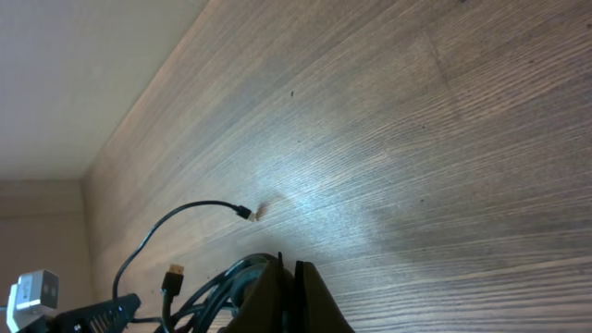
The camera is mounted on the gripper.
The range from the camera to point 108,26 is 51 centimeters.
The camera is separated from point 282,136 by 40 centimeters.
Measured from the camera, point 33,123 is 68 centimeters away.
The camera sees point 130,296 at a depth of 36 centimeters.
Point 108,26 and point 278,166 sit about 39 centimeters from each other.
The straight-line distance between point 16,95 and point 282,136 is 57 centimeters.
